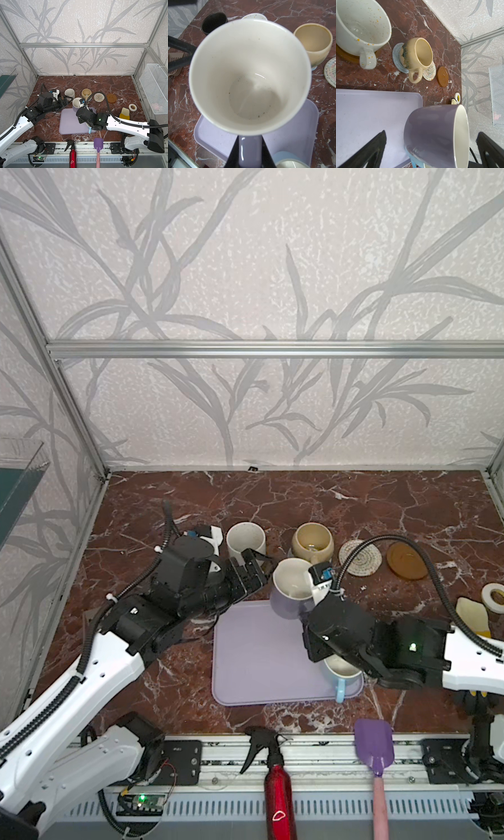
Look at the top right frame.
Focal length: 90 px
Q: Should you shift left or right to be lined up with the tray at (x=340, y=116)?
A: Left.
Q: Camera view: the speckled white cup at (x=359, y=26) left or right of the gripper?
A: Left.
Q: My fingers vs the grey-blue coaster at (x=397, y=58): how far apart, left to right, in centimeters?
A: Left 11.1 cm.
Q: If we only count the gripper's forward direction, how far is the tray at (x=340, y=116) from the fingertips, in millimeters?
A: 96 mm.
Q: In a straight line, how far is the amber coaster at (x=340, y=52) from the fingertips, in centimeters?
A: 25.8 cm.
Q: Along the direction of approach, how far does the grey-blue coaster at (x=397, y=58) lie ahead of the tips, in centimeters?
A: 26.5 cm.
